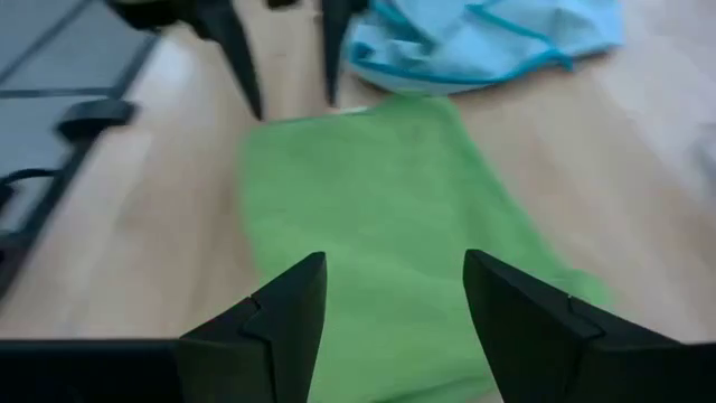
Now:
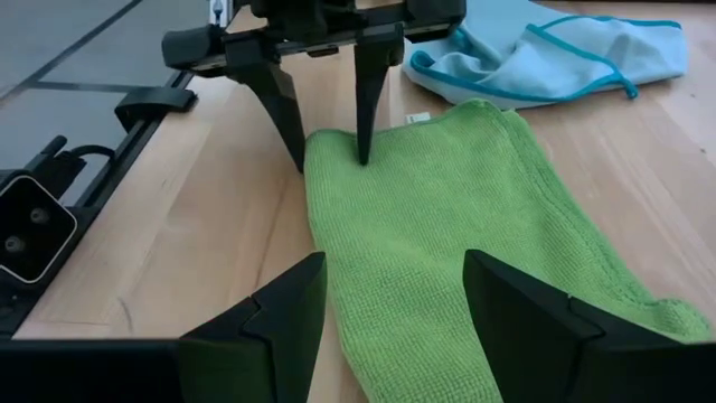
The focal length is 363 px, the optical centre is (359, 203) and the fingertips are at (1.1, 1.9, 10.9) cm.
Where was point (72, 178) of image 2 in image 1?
[1, 208]
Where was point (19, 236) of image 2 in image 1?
out of view
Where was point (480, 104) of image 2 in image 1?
[416, 93]
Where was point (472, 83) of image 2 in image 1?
[411, 71]
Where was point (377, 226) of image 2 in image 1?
[313, 226]
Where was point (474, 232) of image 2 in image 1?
[409, 224]
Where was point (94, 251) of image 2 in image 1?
[34, 278]
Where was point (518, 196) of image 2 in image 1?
[450, 184]
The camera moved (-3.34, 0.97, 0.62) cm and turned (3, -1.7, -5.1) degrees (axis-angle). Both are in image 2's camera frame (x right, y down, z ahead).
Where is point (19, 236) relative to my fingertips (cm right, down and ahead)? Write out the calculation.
In image 1: out of view, so can't triangulate
Depth by eye ≈ 17.4 cm
Right of the camera ≈ -16.6 cm
Down from the camera ≈ 1.6 cm
From the fingertips = (right, down, depth) - fingertips = (-16.6, 1.6, 17.4) - (1.1, 1.9, 10.9) = (-17.7, -0.3, 6.5) cm
Is that point where the fingertips would close? no
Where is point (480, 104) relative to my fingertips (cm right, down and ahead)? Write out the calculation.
In image 1: (416, 93)
Lens distortion: small
Corrected for the turn = (416, 93) rotated by (-3, 1.7, 5.1) degrees = (435, 119)
Disparity in x = 435 - 480 = -45 px
Pixels from centre = 435 - 359 = 76 px
Depth = (focal length · move right - pixels from centre · move ahead) / disparity = (363 · (-3.34) - 76 · 0.62) / (-45) = (-1212.42 - 47.12) / (-45) = -1259.54 / (-45) = 28.0 cm
Right of the camera = (x - centre x) · depth / focal length = (480 - 359) · 28.0 / 363 = 9.3 cm
Down from the camera = (y - centre y) · depth / focal length = (104 - 203) · 28.0 / 363 = -7.6 cm
From the fingertips = (right, down, depth) - fingertips = (9.3, -7.6, 28.0) - (1.1, 1.9, 10.9) = (8.2, -9.5, 17.1) cm
Is that point where the fingertips would close? no
